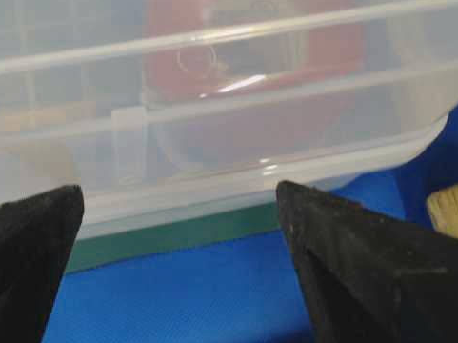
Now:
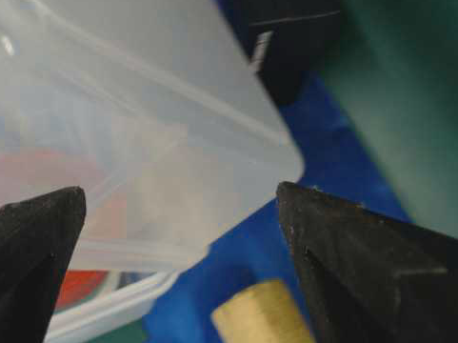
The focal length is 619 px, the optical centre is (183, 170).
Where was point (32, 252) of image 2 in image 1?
on the gripper
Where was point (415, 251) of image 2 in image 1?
on the gripper
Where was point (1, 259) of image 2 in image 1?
on the gripper
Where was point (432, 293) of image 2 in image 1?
on the gripper
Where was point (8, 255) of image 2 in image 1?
on the gripper
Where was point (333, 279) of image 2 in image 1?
on the gripper
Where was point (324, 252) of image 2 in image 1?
on the gripper
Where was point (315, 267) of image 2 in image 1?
on the gripper
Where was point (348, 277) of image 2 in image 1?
on the gripper
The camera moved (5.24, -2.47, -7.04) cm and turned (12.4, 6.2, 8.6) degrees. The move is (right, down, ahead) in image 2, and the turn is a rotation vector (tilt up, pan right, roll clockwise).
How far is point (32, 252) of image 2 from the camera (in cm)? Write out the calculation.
Same point in image 1: it moves with the camera, so can't triangulate
Depth ≈ 12.2 cm
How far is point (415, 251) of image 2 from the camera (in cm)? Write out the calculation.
Same point in image 1: it moves with the camera, so can't triangulate
Depth ≈ 9.8 cm
